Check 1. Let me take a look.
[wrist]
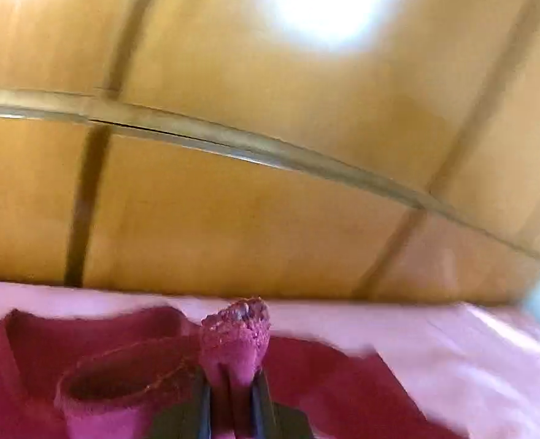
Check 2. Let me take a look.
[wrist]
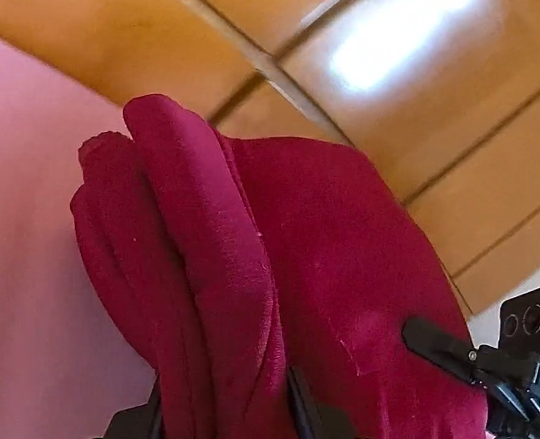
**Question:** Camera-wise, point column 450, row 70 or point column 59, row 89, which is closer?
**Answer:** point column 59, row 89

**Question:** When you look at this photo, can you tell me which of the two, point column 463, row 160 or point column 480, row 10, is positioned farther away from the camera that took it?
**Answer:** point column 463, row 160

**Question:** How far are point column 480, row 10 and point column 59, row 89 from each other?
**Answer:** 60.0 cm

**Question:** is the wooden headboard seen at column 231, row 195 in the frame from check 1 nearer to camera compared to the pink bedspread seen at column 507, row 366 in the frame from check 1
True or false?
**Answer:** true

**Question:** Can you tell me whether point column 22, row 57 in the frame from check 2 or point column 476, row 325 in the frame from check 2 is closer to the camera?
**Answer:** point column 22, row 57 in the frame from check 2

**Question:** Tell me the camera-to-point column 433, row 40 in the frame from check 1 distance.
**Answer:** 31.7 cm

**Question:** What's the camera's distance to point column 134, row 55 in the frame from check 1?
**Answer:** 24.1 cm

